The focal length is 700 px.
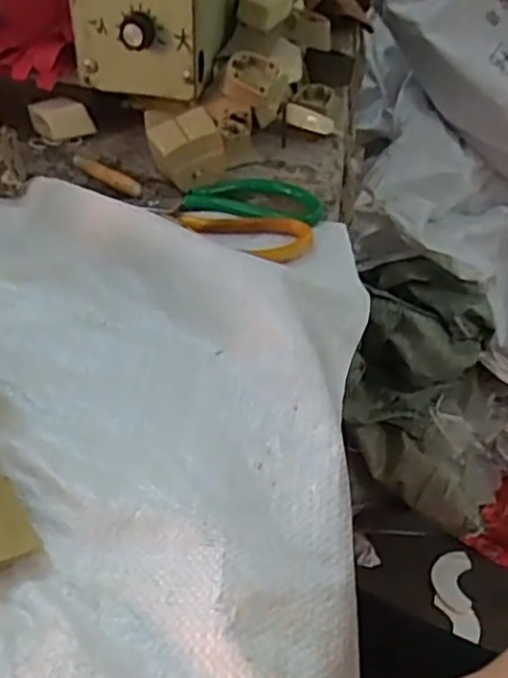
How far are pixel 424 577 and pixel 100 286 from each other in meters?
0.879

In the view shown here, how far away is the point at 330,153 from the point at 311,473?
1.175 ft

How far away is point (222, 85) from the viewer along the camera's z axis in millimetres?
607

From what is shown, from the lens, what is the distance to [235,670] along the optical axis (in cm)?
25.9

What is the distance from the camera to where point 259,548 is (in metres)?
0.306

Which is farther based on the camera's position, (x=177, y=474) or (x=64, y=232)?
(x=64, y=232)

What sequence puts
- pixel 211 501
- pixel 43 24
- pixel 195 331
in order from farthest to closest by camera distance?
pixel 43 24 → pixel 195 331 → pixel 211 501

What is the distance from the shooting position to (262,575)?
0.293 metres

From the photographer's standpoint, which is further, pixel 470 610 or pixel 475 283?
pixel 470 610

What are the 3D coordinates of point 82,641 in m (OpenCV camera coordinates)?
(-0.067, 0.119, 0.266)

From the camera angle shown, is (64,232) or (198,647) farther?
(64,232)

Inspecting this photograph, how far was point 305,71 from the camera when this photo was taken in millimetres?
709

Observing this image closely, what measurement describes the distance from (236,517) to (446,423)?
761 millimetres

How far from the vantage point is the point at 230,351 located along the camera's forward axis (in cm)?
40.5

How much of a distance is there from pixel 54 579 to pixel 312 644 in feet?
0.379

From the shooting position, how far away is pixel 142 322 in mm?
429

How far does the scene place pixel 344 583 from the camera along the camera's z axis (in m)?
0.311

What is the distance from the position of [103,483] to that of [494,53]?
3.113 ft

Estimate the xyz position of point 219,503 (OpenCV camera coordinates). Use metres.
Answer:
(-0.016, 0.077, 0.324)

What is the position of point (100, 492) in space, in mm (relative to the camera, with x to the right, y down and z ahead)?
(-72, 72, 323)

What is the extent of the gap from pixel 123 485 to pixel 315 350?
138 millimetres

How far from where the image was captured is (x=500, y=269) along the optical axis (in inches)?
40.86

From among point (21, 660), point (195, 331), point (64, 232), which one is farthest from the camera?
point (64, 232)
